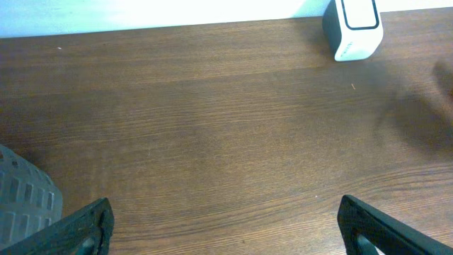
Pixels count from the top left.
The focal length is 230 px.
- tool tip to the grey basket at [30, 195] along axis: 12.7 cm
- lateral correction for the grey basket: left
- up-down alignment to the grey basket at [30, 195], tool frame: down 11.0 cm
